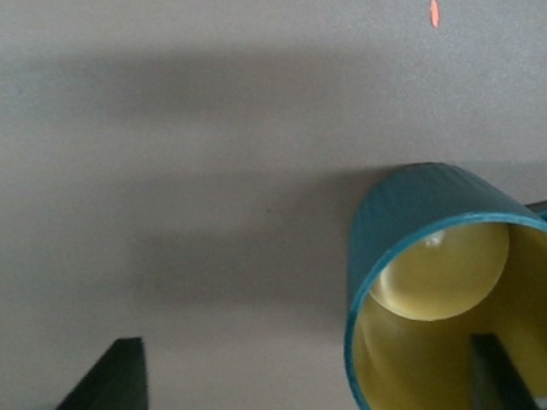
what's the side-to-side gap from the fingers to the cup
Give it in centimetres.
5.9 to the right
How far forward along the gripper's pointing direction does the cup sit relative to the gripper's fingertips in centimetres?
8.6
